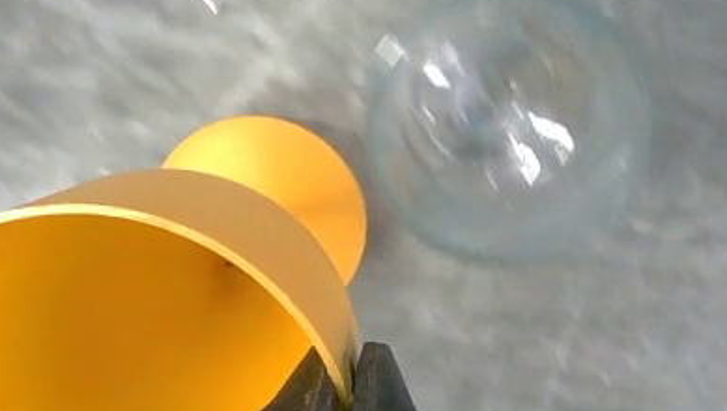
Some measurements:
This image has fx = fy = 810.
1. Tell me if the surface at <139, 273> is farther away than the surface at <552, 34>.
no
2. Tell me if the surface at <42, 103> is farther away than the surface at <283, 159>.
yes
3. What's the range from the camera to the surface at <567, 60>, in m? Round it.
0.30 meters
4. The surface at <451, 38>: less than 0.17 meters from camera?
no
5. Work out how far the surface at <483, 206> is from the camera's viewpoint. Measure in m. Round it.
0.31 meters
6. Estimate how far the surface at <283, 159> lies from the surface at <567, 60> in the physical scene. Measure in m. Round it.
0.11 meters
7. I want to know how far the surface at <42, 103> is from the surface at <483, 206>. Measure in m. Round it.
0.18 meters
